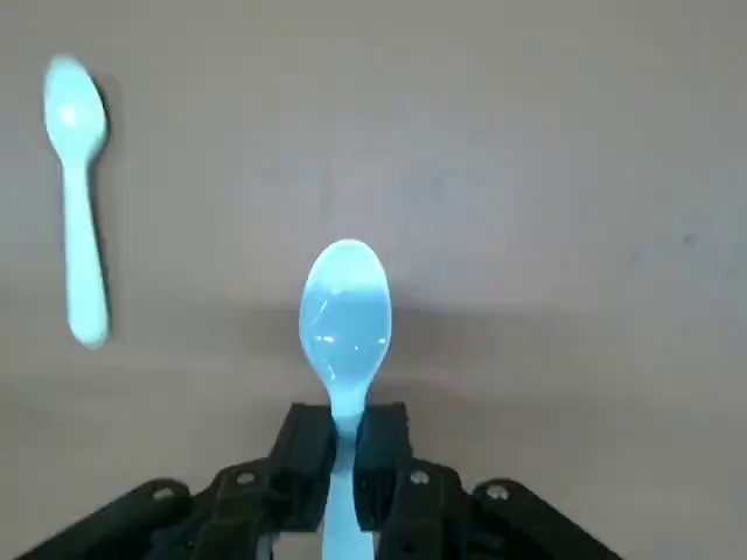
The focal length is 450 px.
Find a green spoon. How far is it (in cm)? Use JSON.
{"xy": [81, 198], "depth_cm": 25.7}
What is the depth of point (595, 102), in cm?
25.4
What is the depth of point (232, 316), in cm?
26.2
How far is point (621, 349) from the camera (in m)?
0.261
